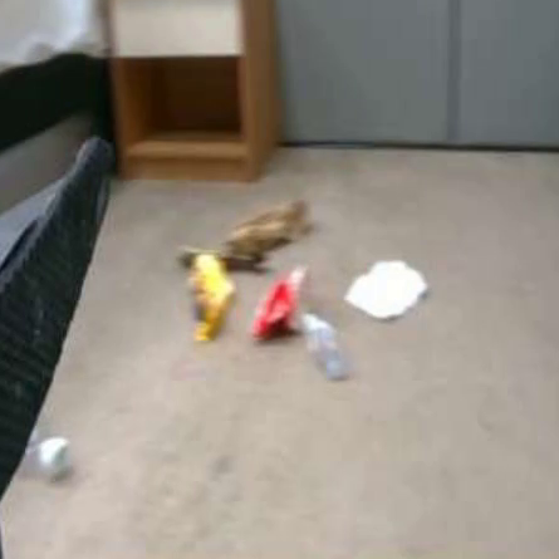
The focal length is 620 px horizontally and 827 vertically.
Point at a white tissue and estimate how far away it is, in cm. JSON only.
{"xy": [387, 288], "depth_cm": 116.1}
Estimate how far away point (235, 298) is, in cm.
116.2
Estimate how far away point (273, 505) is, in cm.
73.6
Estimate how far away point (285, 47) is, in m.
1.876
